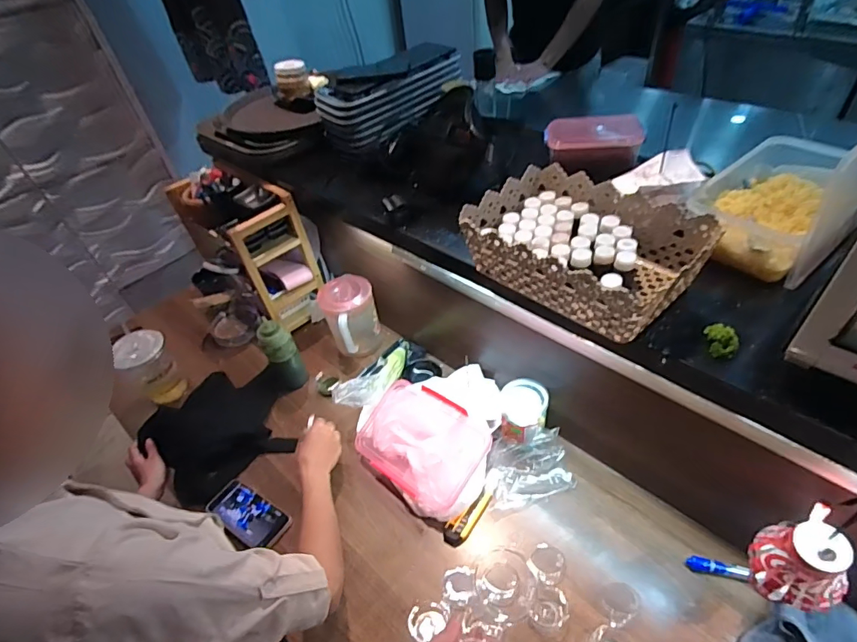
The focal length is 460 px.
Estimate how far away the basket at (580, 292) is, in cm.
64.0
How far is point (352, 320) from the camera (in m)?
1.006
